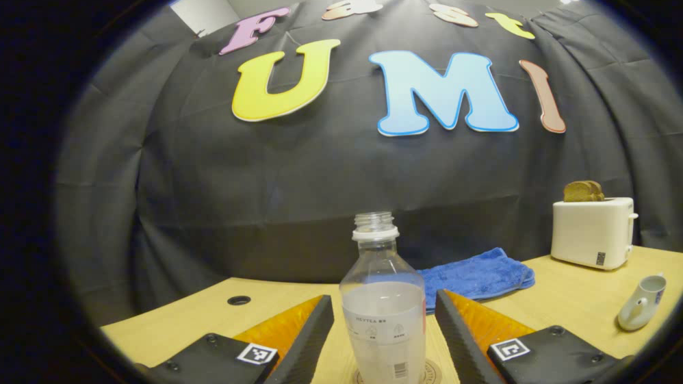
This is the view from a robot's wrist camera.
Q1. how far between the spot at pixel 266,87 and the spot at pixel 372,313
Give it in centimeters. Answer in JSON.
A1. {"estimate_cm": 68.7}

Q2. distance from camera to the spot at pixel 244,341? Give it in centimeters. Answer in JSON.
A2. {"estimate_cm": 7.8}

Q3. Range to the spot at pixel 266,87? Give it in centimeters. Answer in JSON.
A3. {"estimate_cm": 57.4}

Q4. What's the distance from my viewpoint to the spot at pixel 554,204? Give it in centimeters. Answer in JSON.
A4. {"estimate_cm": 36.1}

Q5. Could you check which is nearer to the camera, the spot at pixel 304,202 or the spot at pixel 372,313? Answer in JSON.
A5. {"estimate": "spot at pixel 372,313"}

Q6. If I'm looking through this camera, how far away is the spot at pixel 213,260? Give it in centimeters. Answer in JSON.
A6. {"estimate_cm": 59.0}

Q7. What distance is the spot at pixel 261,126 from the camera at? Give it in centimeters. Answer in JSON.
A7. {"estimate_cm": 55.8}

